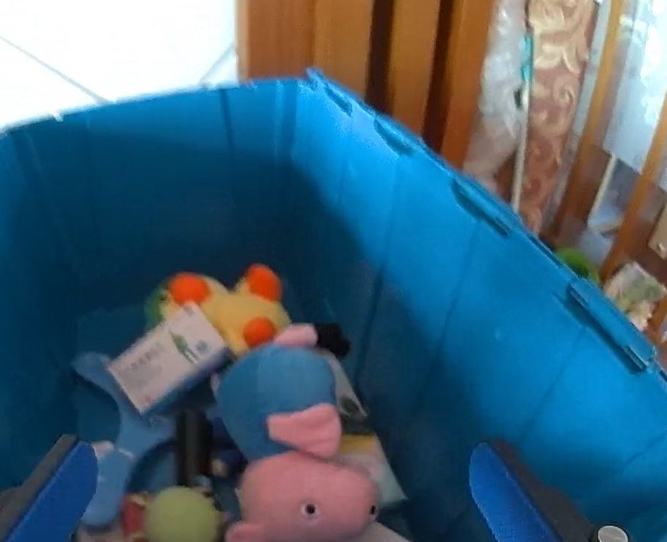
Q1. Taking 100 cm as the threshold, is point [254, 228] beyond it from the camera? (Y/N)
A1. N.

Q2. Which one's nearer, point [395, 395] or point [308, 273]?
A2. Point [395, 395].

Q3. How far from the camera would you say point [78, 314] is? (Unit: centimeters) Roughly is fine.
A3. ~56 cm.

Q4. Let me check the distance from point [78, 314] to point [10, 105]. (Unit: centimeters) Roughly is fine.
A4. ~39 cm.

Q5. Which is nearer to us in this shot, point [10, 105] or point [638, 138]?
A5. Point [10, 105].

